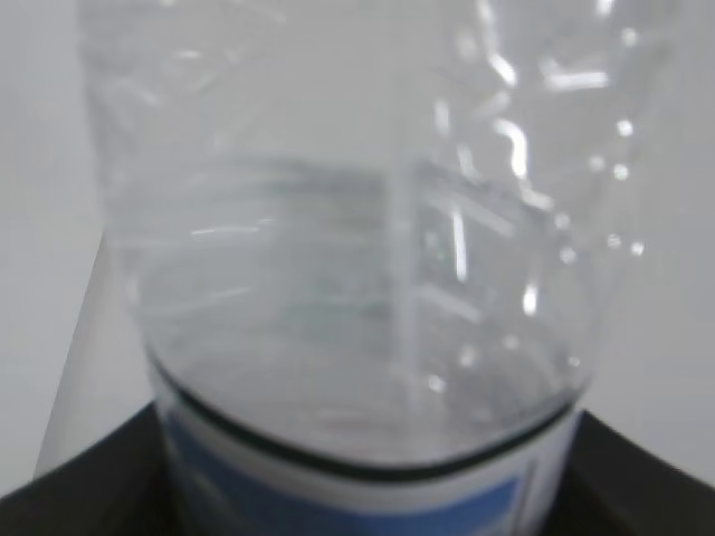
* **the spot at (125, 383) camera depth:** 43 cm
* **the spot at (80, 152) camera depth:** 45 cm
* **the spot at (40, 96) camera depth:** 41 cm
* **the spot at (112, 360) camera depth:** 44 cm
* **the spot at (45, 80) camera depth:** 41 cm
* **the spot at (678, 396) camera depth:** 31 cm
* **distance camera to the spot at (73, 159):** 44 cm
